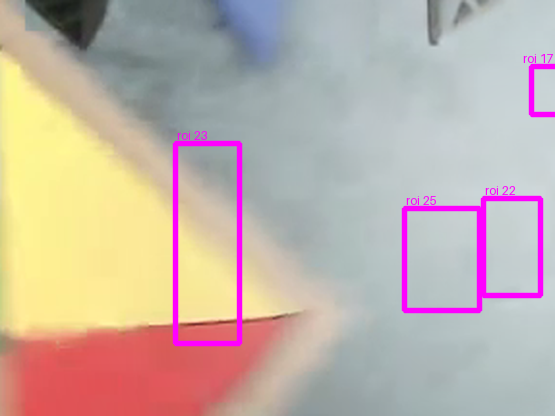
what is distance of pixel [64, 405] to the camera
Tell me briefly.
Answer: I'd estimate 207 mm.
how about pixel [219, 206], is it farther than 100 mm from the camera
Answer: yep
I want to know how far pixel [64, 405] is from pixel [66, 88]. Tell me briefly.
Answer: Straight line: 72 mm.
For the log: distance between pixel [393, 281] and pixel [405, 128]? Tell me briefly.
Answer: 41 mm or so.
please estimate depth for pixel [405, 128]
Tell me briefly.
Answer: Maybe 234 mm.
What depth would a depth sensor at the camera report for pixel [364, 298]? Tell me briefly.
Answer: Depth: 231 mm.
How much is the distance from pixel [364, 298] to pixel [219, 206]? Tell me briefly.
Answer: My estimate is 47 mm.
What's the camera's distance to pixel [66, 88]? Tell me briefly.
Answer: Maybe 209 mm.
